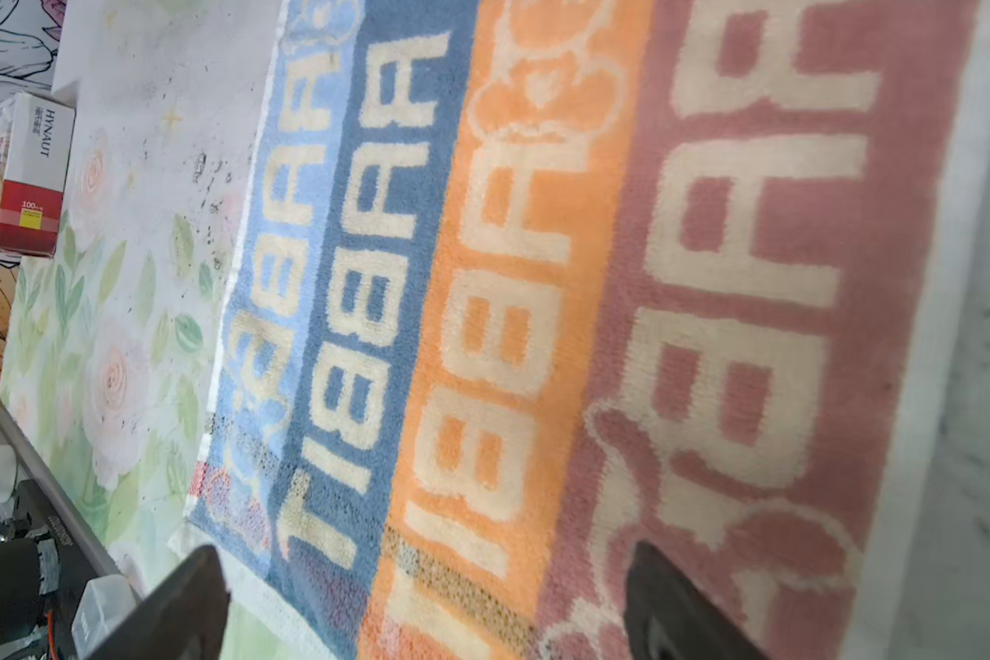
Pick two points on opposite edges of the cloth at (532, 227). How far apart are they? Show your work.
Actual size ~ 26.0 cm
Opposite edges: (253, 172), (956, 311)
Size in pixels = sqrt((956 - 253)**2 + (311 - 172)**2) = 717 px
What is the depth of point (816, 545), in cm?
10.8
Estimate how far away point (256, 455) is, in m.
0.24
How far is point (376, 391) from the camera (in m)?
0.19
